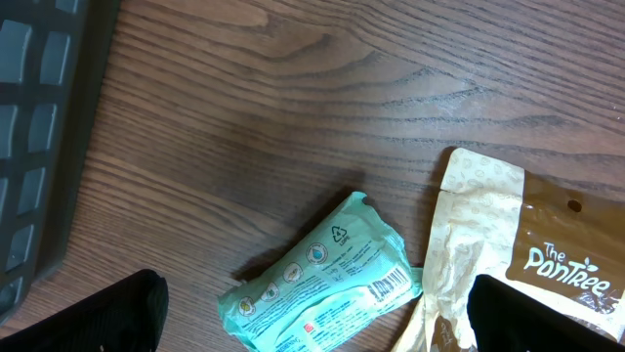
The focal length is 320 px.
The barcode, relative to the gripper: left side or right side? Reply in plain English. Right, no doubt.
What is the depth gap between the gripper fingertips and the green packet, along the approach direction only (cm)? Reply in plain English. About 7.6 cm, forward only.
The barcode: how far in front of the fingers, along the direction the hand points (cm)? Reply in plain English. Around 7.6 cm to go.
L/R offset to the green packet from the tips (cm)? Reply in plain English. It's 1.9 cm to the right.
